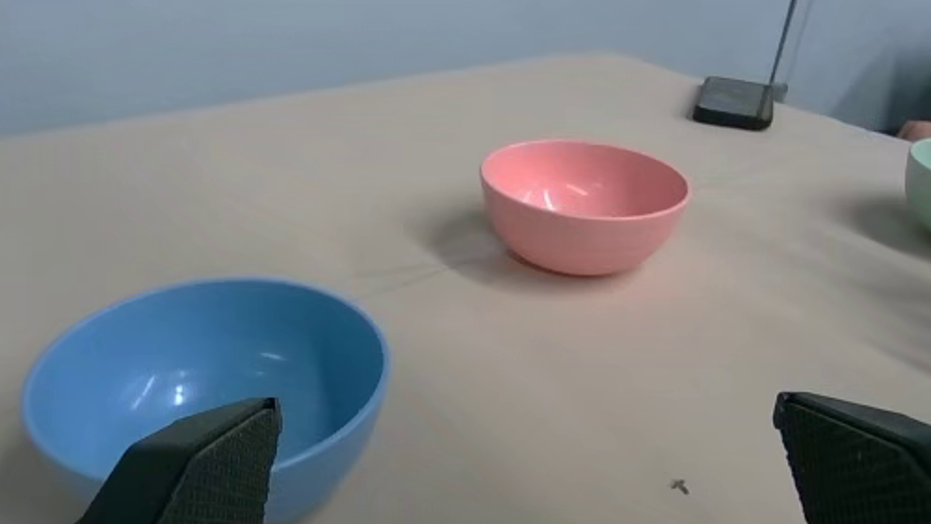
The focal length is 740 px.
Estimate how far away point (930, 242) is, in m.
0.522
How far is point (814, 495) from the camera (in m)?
0.094
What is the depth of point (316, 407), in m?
0.322
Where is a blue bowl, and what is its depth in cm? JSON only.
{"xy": [179, 352], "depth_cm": 32.8}
